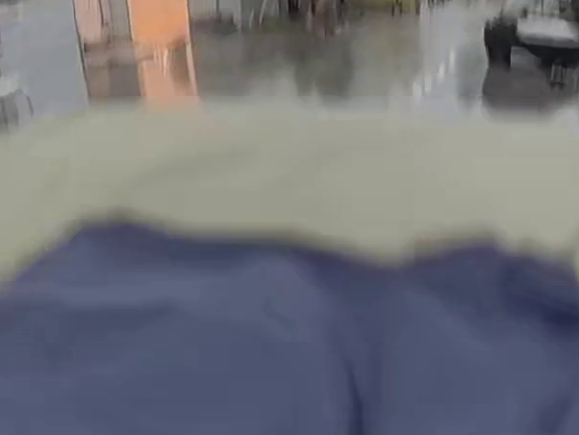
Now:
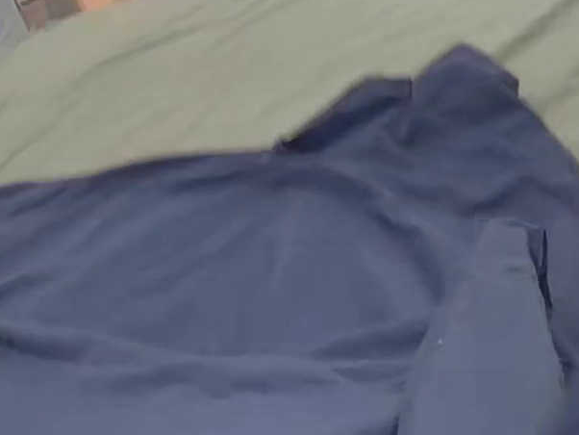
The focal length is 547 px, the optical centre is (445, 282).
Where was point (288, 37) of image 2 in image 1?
[354, 189]
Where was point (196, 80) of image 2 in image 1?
[261, 214]
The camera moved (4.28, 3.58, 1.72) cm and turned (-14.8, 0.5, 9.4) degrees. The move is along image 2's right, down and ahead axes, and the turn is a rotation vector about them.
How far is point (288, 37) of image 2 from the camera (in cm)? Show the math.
Match in image 1: (354, 189)
Lens distortion: too large to triangulate
Depth ≈ 62.8 cm
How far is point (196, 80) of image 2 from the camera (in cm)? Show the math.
Match in image 1: (261, 214)
Lens distortion: too large to triangulate
Depth ≈ 57.1 cm
